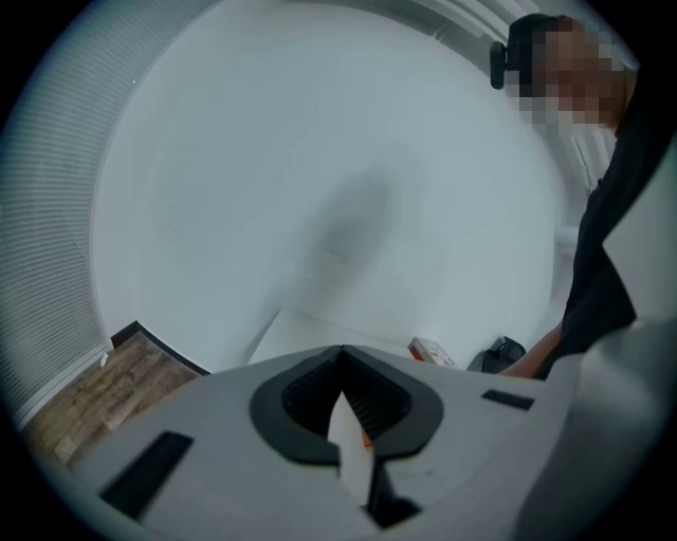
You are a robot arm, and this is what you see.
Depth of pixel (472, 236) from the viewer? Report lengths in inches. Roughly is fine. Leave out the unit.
24
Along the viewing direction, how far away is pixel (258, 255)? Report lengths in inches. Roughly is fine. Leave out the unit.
23
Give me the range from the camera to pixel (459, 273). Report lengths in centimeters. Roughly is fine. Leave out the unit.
65
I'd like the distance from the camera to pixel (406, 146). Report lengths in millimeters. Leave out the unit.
513
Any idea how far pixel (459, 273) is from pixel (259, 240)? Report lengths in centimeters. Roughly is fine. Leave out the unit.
88
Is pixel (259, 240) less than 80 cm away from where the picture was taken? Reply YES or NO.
YES.
